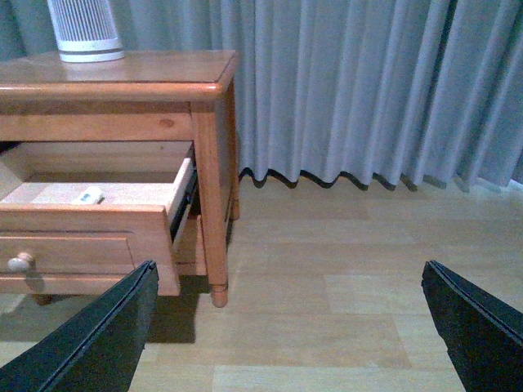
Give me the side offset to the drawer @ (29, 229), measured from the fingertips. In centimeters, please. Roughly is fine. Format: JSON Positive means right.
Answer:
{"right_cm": -28}
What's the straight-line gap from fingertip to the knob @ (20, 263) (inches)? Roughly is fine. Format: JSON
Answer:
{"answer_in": 17}
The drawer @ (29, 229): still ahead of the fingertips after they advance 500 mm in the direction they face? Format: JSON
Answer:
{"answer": false}
